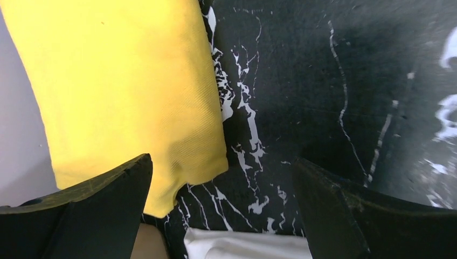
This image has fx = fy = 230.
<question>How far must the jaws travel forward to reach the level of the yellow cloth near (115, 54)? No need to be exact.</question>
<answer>9 cm</answer>
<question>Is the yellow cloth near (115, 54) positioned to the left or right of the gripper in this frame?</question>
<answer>left</answer>
